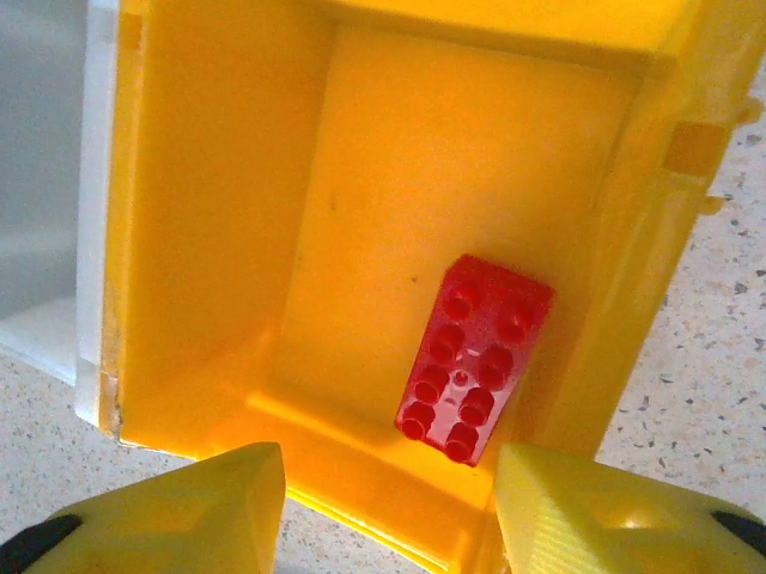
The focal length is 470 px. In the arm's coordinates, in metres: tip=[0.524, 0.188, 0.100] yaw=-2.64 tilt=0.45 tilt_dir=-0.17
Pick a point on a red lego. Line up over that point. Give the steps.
Red lego: at (473, 356)
Where the gripper would land: (455, 372)
Offset right in the picture: about 0.006 m
Offset up in the picture: about 0.006 m
Picture right, in the arm's axes = (cos(yaw), sin(yaw)) = (cos(-2.64), sin(-2.64)) = (-0.877, -0.481)
Picture up, in the arm's axes = (-sin(yaw), cos(yaw)) = (0.481, -0.877)
Move = offset right * picture right + offset up * picture up = 0.006 * (-0.877, -0.481) + 0.006 * (0.481, -0.877) = (-0.002, -0.008) m
Goal = tip + move = (0.524, 0.188) + (-0.002, -0.008) = (0.522, 0.180) m
Length of the move = sqrt((-0.002)^2 + (-0.008)^2) = 0.008 m
Lined up to begin with (within 0.02 m)? 0.008 < 0.02, so yes
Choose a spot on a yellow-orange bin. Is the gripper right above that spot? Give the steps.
Yellow-orange bin: at (205, 179)
Where the gripper would land: (455, 372)
Offset right in the picture: about -0.063 m
Offset up in the picture: about 0.058 m
Picture right, in the arm's axes = (cos(yaw), sin(yaw)) = (cos(-2.64), sin(-2.64)) = (-0.877, -0.481)
Picture up, in the arm's axes = (-sin(yaw), cos(yaw)) = (0.481, -0.877)
Move = offset right * picture right + offset up * picture up = -0.063 * (-0.877, -0.481) + 0.058 * (0.481, -0.877) = (0.083, -0.021) m
Goal = tip + move = (0.524, 0.188) + (0.083, -0.021) = (0.607, 0.167) m
Length of the move = sqrt(0.083^2 + (-0.021)^2) = 0.086 m
Lined up (within 0.02 m)? 0.086 >= 0.02, so no
